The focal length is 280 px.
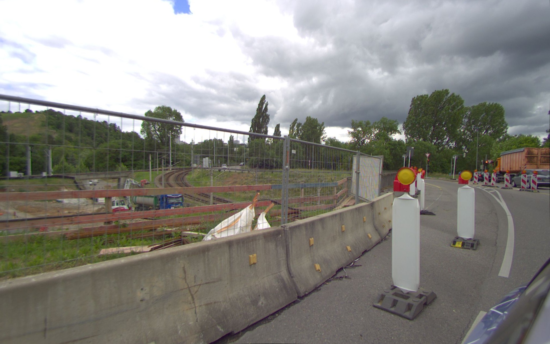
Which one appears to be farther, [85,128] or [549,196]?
[549,196]

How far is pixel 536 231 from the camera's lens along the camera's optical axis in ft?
23.2

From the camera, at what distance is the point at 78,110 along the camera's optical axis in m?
2.32

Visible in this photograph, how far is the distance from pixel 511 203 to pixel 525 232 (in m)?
7.70

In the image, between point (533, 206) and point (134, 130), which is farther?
point (533, 206)

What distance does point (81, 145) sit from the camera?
2.38 m

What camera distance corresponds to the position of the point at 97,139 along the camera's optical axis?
2395 millimetres

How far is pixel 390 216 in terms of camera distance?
7.90m

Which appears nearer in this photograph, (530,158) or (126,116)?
(126,116)

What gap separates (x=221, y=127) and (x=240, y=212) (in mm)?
4980

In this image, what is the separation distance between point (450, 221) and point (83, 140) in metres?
9.46

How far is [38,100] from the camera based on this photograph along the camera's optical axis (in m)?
2.12

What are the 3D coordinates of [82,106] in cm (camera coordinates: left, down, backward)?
(153, -48, -232)

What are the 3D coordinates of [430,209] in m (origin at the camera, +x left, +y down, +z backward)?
(-6.31, 1.54, -11.23)

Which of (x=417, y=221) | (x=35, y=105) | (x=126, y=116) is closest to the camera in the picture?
(x=35, y=105)

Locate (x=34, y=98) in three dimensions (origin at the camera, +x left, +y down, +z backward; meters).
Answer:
(1.75, -0.50, -2.11)

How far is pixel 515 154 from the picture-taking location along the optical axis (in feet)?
107

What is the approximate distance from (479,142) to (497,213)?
84112 mm

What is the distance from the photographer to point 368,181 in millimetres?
11987

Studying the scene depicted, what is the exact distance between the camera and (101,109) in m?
2.44

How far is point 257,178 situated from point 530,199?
36339mm

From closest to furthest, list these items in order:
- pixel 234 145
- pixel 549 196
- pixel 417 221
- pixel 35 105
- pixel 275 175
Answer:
pixel 35 105
pixel 234 145
pixel 417 221
pixel 549 196
pixel 275 175

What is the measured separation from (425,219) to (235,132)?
797 cm
